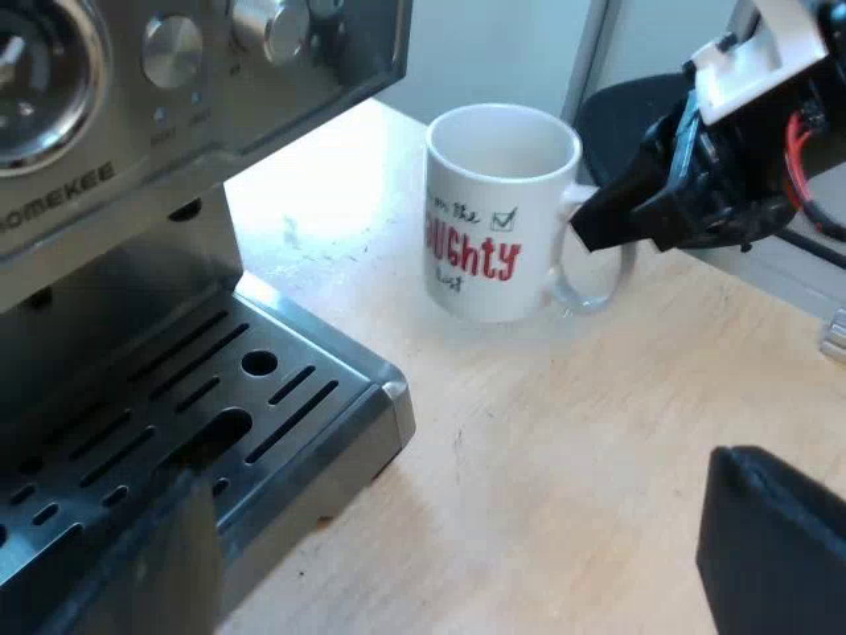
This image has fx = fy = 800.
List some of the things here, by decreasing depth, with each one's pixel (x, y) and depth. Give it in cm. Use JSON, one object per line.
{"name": "silver espresso machine", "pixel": [165, 410], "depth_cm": 39.2}
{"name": "white mug", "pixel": [502, 192], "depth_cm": 39.2}

